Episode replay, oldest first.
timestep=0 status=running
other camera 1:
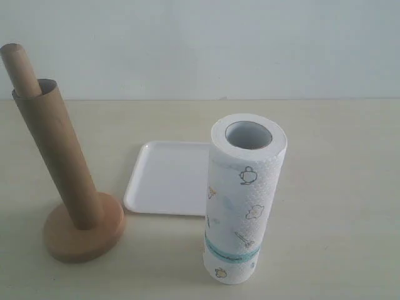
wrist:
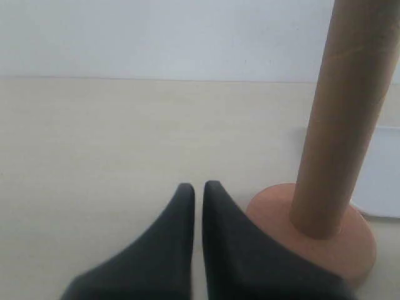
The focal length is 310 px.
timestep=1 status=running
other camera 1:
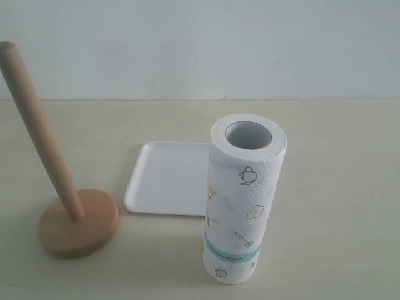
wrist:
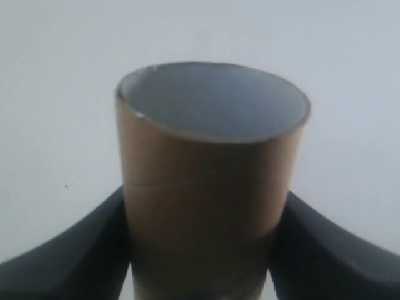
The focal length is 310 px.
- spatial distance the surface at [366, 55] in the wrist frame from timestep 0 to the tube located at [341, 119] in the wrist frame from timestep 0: 5 cm
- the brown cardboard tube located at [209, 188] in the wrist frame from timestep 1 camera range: 8 cm
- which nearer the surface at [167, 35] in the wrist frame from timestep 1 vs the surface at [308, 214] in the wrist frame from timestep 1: The surface at [308, 214] in the wrist frame from timestep 1
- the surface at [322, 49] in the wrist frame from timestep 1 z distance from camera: 43 cm
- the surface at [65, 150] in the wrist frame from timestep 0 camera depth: 45 cm
